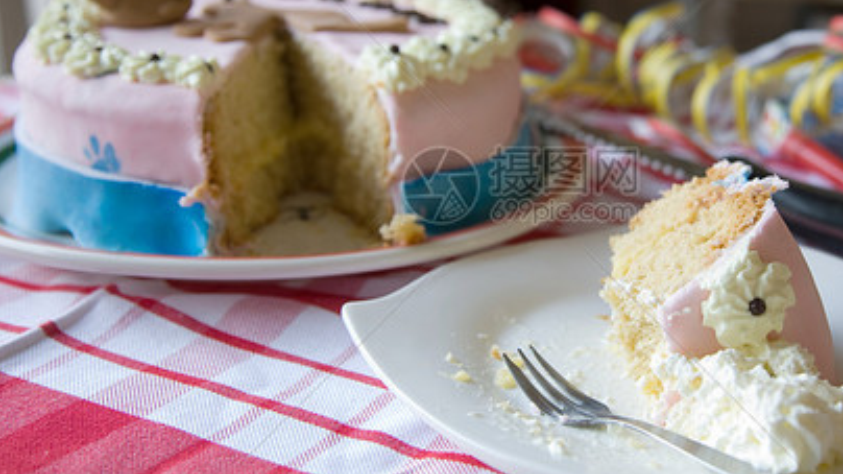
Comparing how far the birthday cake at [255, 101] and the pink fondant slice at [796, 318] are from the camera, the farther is the birthday cake.
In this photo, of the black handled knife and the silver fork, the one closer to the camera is the silver fork.
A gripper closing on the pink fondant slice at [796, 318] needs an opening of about 5.8 centimeters.
